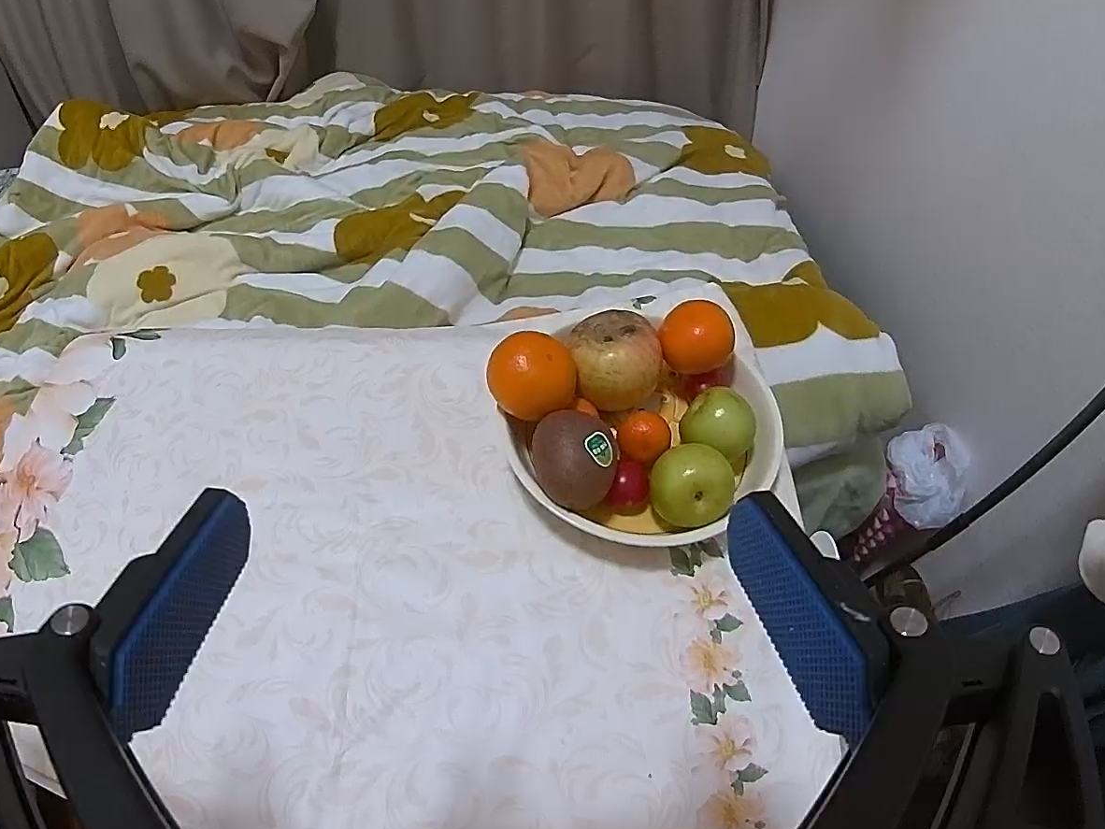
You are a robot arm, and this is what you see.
(1) is the russet apple at (613, 358) thinner than 0.1 meters across
Solution: yes
(2) With the gripper opened to 0.12 meters, will the kiwi at (572, 458) fit between the fingers?
Solution: yes
(3) Need depth of the small mandarin at (645, 434) from the camera. Report lengths in meters. No need to be exact. Leave out the unit.
Solution: 0.36
(4) Nearer to camera: the table at (389, 631), or the russet apple at (613, 358)?
Solution: table
